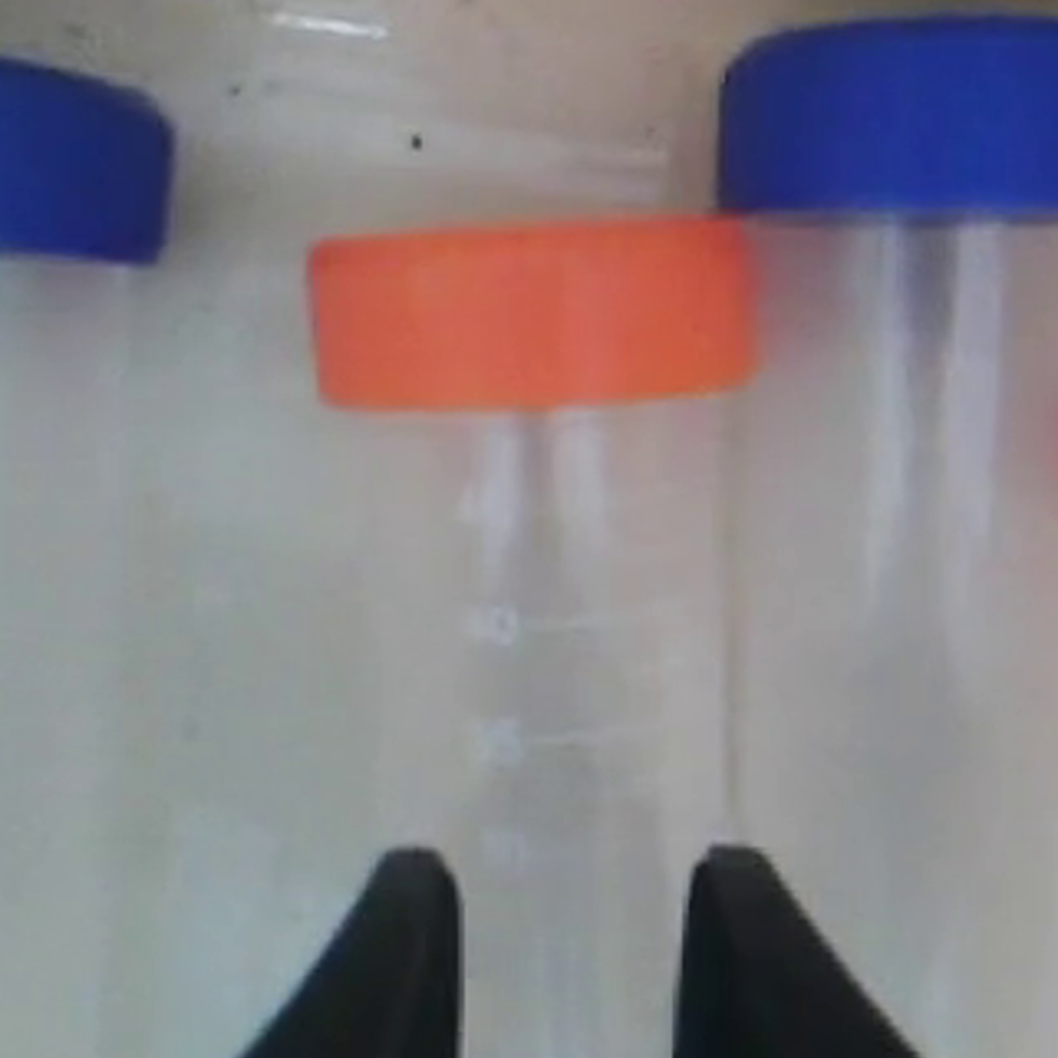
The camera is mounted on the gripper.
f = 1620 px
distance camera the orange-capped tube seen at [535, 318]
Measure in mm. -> 116 mm
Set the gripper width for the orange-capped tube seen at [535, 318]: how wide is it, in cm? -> 1.3 cm
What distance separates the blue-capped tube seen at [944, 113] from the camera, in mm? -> 111 mm
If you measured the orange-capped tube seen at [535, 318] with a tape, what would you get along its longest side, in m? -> 0.035 m
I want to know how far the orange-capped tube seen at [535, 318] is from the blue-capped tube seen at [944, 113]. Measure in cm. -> 3.1 cm
